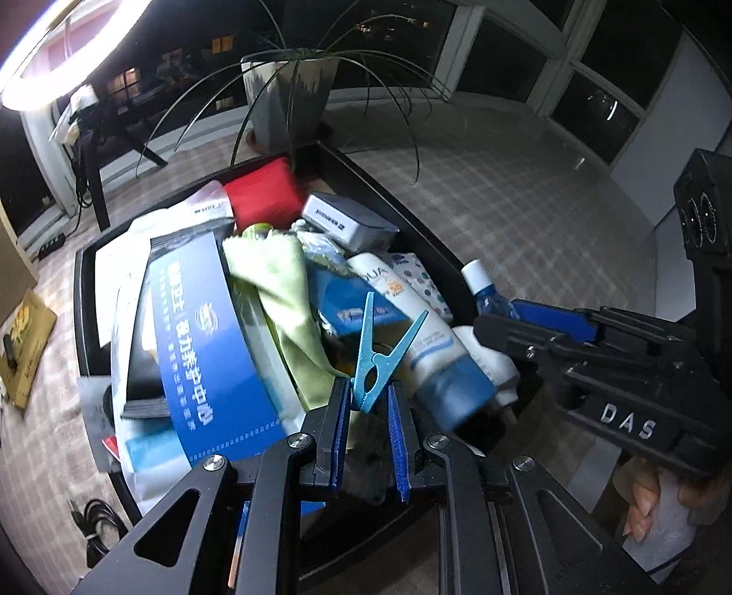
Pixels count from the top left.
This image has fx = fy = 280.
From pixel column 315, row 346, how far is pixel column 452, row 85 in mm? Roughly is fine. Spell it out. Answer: nine hundred seventeen millimetres
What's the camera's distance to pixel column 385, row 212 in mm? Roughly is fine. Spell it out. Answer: two hundred eighty-two millimetres
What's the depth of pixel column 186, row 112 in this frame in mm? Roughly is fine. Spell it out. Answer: three hundred twenty millimetres
